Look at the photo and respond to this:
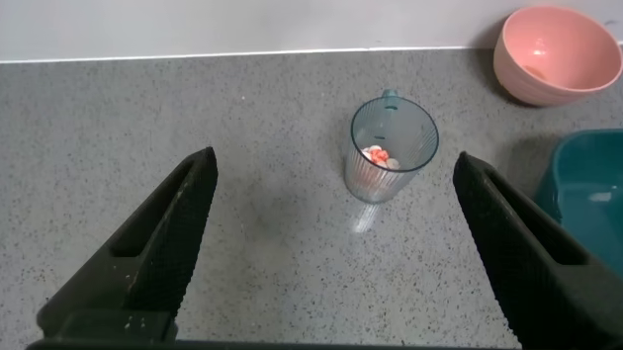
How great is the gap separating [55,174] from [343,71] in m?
0.41

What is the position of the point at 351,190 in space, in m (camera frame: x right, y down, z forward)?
(0.048, 0.018, 0.385)

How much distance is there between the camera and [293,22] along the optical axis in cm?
44.1

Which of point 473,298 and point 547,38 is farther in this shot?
point 547,38

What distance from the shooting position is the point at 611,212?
1.268 ft

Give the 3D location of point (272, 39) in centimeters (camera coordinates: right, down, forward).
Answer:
(-5.7, -19.8, 46.3)

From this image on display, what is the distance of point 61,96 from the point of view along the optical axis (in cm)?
44.0

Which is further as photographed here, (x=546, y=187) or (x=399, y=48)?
(x=399, y=48)

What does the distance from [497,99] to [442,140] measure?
4.62 inches

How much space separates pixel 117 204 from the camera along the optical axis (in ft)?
1.24

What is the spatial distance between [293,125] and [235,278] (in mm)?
207

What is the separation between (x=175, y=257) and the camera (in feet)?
0.28

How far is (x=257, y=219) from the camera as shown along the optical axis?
37.6 cm

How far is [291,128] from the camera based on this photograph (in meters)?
0.43

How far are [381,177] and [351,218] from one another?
0.09 metres

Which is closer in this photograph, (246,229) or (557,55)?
(246,229)

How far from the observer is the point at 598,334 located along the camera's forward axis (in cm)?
6.2

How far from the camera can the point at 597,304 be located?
6.6 centimetres

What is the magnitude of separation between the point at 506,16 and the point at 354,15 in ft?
0.72

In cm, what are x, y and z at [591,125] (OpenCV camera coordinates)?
(38.9, -6.9, 44.5)

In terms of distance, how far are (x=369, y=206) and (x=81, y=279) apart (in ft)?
1.12
